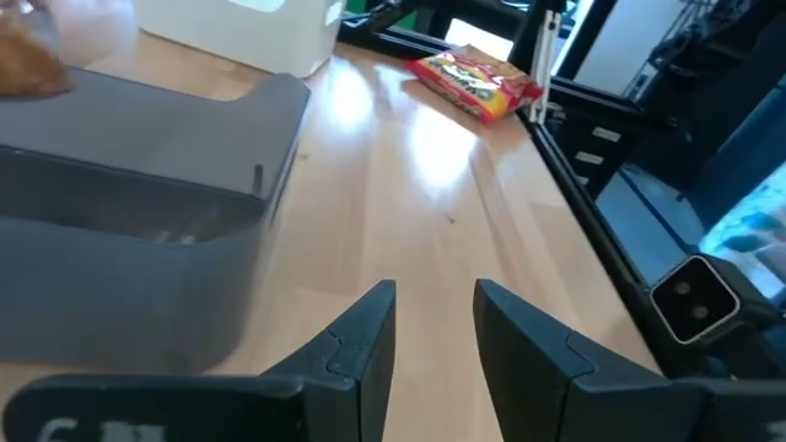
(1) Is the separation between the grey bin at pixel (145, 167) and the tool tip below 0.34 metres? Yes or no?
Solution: yes
